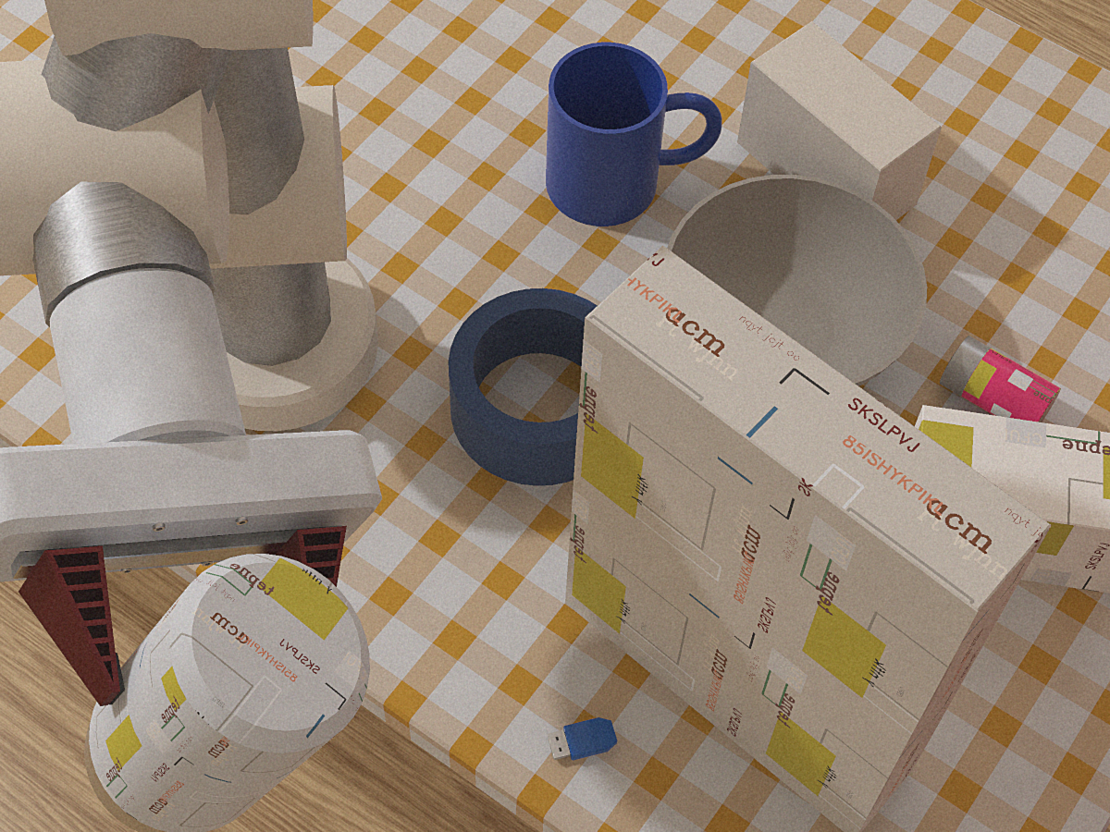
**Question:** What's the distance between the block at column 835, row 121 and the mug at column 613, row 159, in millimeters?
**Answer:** 134 mm

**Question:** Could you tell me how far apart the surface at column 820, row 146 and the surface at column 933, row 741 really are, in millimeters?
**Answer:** 362 mm

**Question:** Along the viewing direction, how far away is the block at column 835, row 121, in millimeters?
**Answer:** 1078 mm

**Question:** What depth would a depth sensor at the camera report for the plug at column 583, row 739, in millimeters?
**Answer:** 952 mm

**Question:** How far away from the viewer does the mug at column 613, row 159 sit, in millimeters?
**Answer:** 1074 mm

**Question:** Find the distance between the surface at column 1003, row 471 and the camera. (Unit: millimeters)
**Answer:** 966 mm

